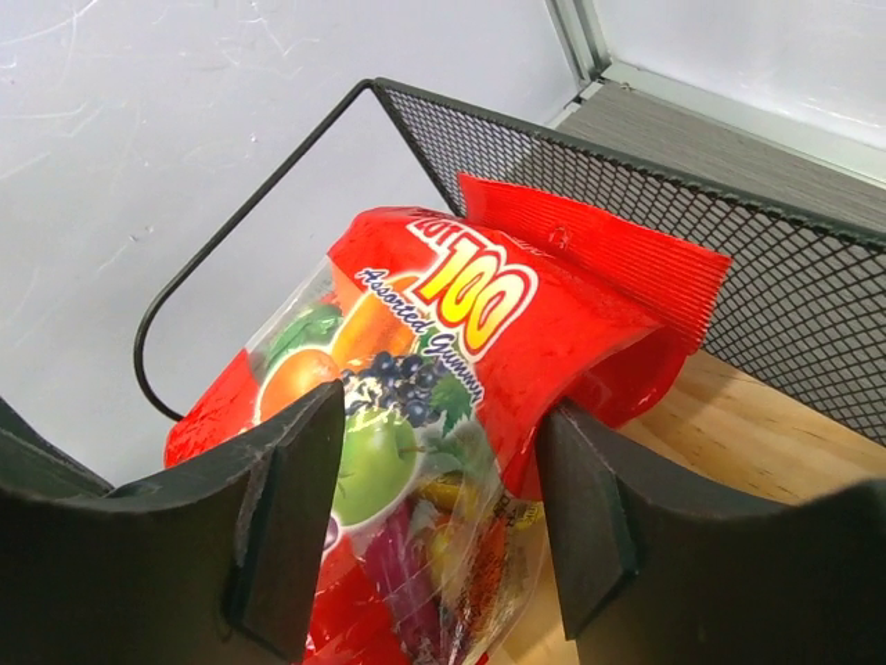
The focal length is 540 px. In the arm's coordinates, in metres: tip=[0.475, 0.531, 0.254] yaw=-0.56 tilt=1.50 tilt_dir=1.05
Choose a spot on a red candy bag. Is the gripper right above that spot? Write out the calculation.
Red candy bag: at (443, 347)
Spot straight below the gripper: (434, 397)
Offset right in the image ≈ 0.005 m
Offset up in the image ≈ 0.013 m
Image right, in the arm's axes = (cos(yaw), sin(yaw)) = (cos(-0.56), sin(-0.56)) = (0.847, -0.531)
Image up, in the arm's axes = (-sin(yaw), cos(yaw)) = (0.531, 0.847)
Move = offset right × image right + offset up × image up = 0.005 × (0.847, -0.531) + 0.013 × (0.531, 0.847) = (0.011, 0.008) m
New position = tip + move = (0.475, 0.531) + (0.011, 0.008) = (0.486, 0.539) m
Length of the move = √(0.011² + 0.008²) = 0.014 m
Lined up (within 0.02 m)? 0.014 < 0.02, so yes
